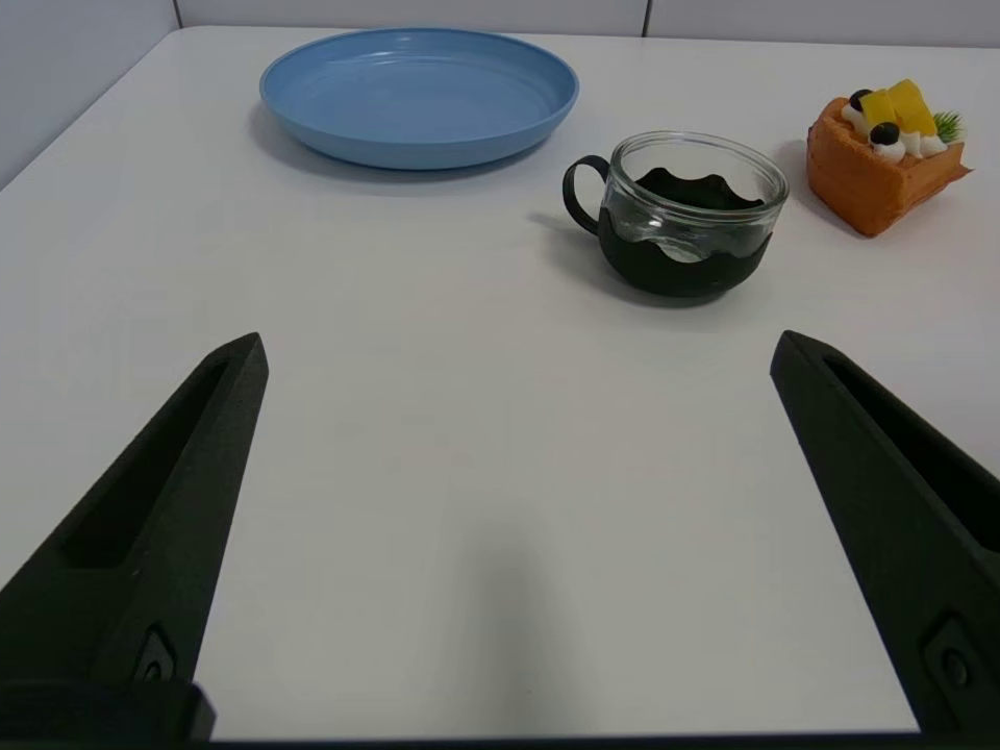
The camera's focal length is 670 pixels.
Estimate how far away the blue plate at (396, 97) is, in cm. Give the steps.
Real size ≈ 19.7 cm
Edge pixels: (263, 99), (575, 99)
Size in pixels = 575 - 263 = 312 px
Distance = focal length × real size / size in pixels = 670 × 19.7 / 312 = 42.3 cm
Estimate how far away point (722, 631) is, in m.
0.191
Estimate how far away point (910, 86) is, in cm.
34.7
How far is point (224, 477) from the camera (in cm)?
9.8
